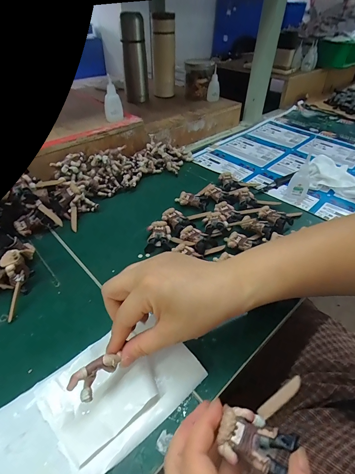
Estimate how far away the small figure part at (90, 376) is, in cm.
23.0
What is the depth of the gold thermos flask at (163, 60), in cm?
73.3
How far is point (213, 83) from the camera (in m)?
0.73
